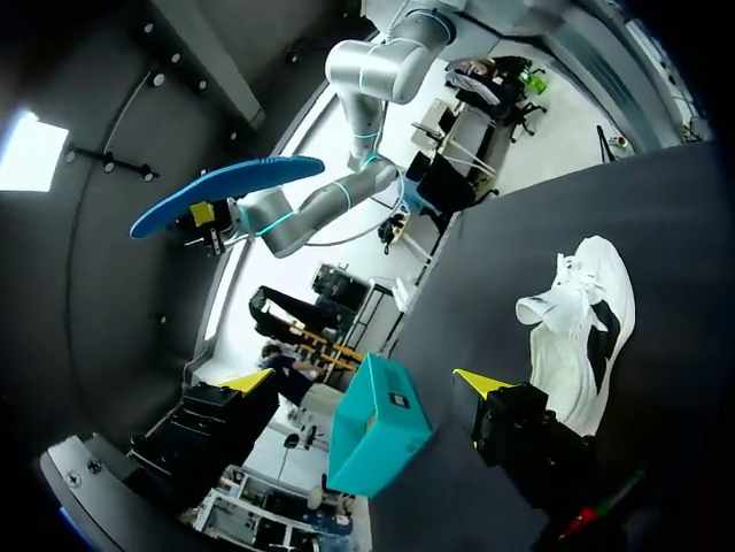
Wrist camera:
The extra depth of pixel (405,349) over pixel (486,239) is 216 mm.
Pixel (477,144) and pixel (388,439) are 4122 mm apart.
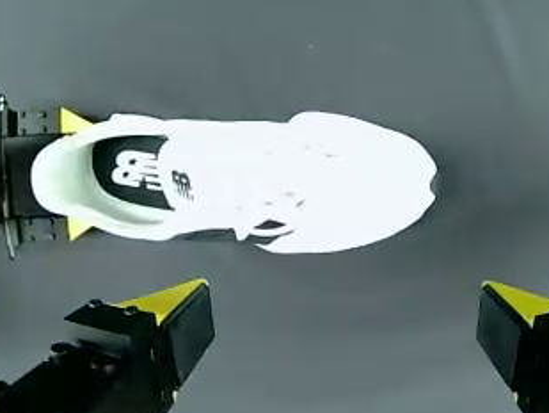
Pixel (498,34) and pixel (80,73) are 408 mm apart.
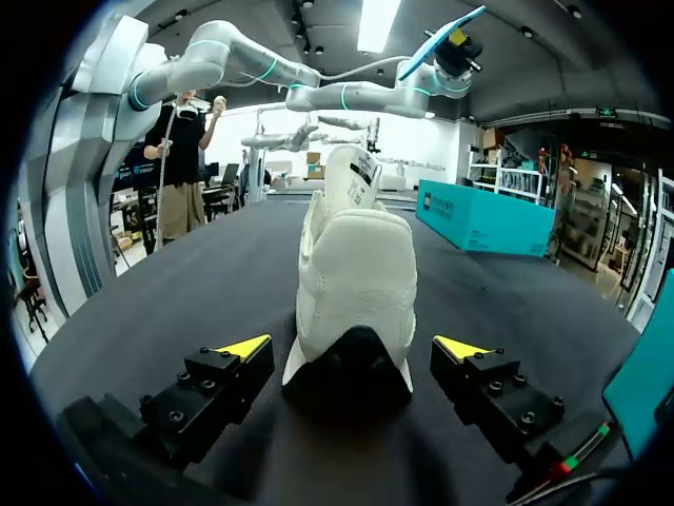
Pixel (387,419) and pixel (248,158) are 2291 mm apart.
